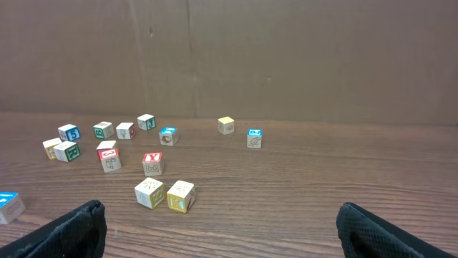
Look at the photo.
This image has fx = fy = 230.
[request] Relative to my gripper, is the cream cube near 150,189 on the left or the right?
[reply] I'm going with left.
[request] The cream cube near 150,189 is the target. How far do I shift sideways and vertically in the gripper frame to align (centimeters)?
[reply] Shift 11.2cm left and 14.9cm down.
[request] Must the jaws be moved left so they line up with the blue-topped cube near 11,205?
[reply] Yes.
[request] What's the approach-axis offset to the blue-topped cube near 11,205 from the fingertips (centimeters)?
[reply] 17.7cm.
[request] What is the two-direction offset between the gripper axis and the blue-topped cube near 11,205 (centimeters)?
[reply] Move the gripper 30.6cm left and 16.4cm down.
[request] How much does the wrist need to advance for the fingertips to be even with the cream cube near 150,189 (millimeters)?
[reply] Around 196mm forward.
